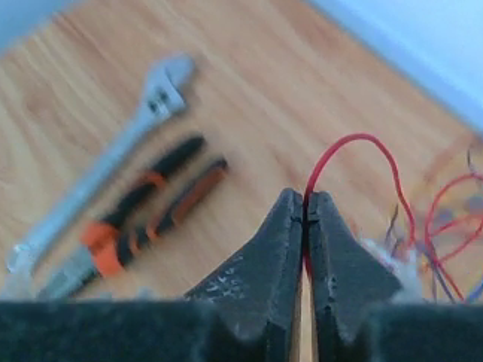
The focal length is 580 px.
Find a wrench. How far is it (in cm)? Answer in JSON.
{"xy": [170, 75], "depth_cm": 55.9}
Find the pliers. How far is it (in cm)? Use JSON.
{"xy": [111, 246], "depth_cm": 46.3}
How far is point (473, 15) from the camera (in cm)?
42.1
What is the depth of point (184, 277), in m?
0.459
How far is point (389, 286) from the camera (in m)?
0.085
